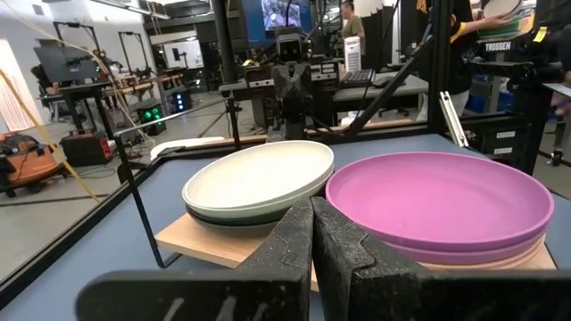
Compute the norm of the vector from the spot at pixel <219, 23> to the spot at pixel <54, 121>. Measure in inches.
191.1 in
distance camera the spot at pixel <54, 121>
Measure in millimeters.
4500 mm
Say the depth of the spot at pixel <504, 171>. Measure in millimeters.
290 mm
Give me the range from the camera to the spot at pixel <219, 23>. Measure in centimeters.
105.2 cm
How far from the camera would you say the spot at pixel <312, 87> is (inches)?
23.2 in
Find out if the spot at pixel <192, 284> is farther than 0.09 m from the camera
no
